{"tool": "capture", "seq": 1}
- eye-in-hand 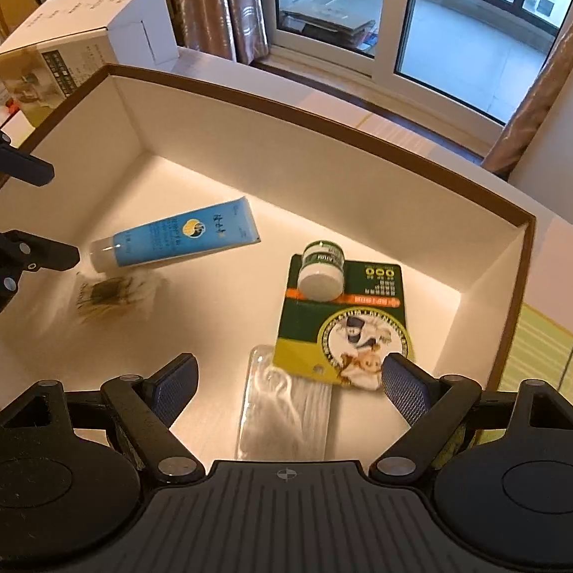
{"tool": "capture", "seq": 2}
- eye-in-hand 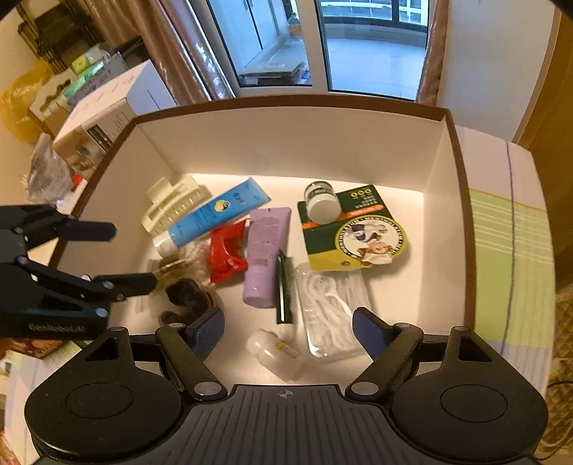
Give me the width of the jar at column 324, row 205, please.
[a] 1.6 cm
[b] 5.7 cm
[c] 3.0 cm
[c]
